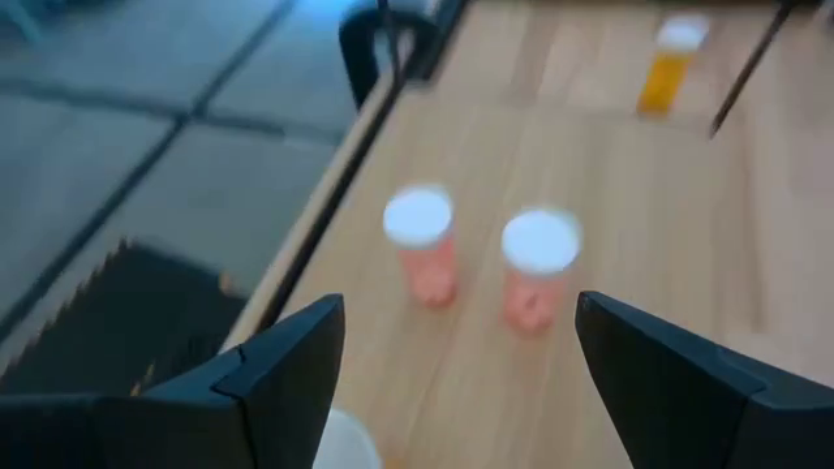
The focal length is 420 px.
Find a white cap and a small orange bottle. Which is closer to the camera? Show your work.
White cap: at (542, 233), depth ≈ 14.9 cm
Small orange bottle: at (682, 34), depth ≈ 27.4 cm
Comparison: 14.9 < 27.4
Closer: white cap
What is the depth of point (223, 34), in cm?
214.4
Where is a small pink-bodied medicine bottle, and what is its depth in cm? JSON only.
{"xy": [418, 209], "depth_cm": 16.2}
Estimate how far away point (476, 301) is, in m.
0.203
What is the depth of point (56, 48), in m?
2.271
